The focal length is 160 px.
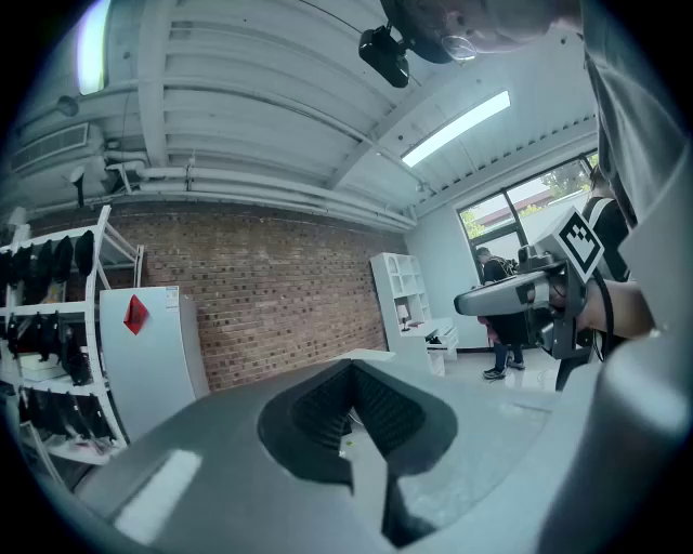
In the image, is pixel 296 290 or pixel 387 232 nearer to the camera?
pixel 296 290

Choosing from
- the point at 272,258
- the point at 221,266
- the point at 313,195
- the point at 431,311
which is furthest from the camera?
the point at 431,311

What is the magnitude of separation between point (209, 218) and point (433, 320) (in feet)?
10.506

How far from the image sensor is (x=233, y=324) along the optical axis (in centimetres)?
122.0

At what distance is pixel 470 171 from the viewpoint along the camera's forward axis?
2033 mm

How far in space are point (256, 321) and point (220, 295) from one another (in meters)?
0.396

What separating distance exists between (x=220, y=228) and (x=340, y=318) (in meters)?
1.622

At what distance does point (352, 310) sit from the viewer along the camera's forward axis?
204.6 centimetres

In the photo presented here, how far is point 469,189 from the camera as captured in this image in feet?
7.155

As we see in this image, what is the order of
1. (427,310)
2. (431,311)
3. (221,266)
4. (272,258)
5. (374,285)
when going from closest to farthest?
(221,266) < (272,258) < (374,285) < (427,310) < (431,311)

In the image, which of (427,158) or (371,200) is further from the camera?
(371,200)

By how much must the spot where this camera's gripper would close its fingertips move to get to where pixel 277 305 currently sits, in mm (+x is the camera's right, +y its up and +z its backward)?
(-699, -231, -1399)

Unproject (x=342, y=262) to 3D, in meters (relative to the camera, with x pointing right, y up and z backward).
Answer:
(-0.074, 0.192, -2.143)

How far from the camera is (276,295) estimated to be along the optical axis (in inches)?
60.15

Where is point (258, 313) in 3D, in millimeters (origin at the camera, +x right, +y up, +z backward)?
(-833, -339, -1378)

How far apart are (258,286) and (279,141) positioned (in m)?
1.449

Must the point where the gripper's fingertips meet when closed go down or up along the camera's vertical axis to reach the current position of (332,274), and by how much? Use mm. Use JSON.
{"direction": "up", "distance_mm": 84}

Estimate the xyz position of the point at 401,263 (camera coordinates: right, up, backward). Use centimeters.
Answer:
(81.3, 20.6, -243.0)

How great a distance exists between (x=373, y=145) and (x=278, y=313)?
6.154ft

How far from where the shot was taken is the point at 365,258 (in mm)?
2443

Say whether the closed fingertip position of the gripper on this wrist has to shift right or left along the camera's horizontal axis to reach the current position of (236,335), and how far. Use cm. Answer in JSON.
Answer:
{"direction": "left", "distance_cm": 98.0}

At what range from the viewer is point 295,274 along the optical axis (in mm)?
1701

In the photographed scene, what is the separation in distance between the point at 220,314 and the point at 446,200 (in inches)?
140.19

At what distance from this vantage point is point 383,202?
2.721 metres

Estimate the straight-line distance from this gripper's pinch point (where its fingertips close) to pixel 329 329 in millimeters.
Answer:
1771

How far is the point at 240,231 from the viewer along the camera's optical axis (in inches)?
57.01

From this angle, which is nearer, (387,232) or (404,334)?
(404,334)
